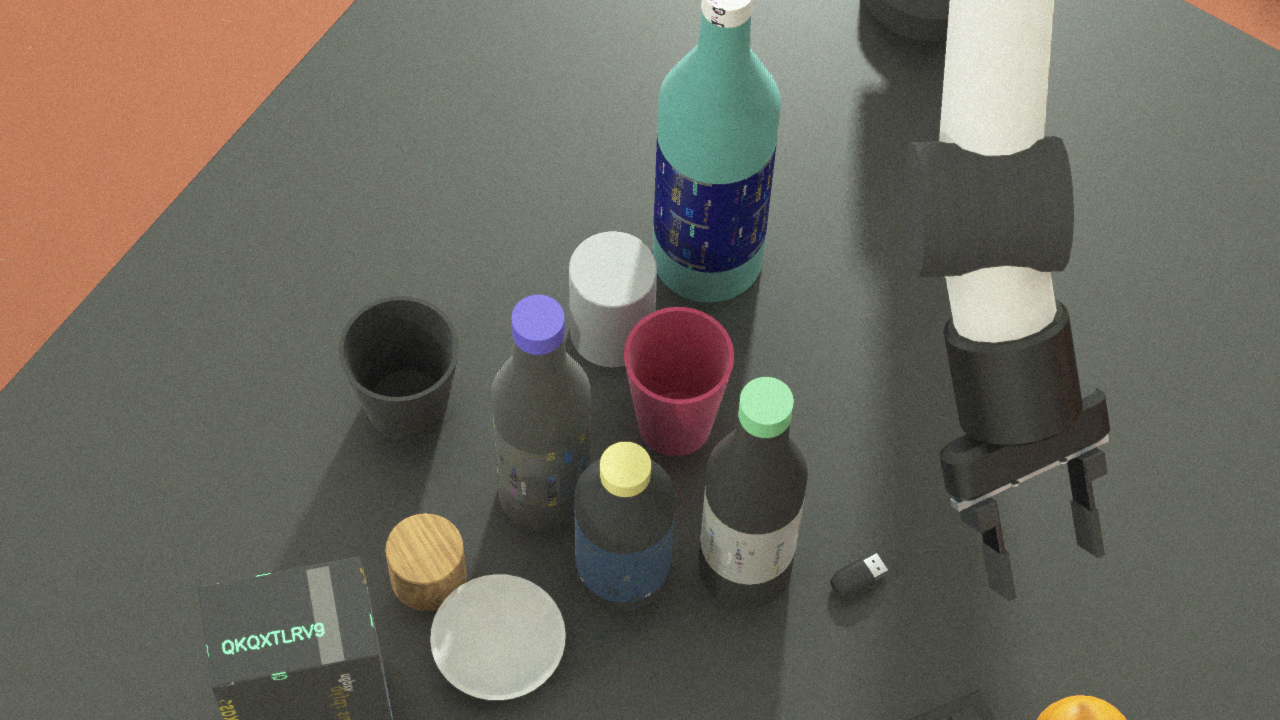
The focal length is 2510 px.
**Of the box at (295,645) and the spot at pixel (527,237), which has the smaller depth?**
the box at (295,645)

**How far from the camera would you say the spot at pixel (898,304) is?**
1.70 m

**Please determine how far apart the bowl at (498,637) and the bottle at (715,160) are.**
0.33 m

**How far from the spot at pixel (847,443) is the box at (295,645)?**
0.43 m

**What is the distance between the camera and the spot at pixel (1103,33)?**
1.81 m

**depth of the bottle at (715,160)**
1.55 m

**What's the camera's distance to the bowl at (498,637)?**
1.58 m

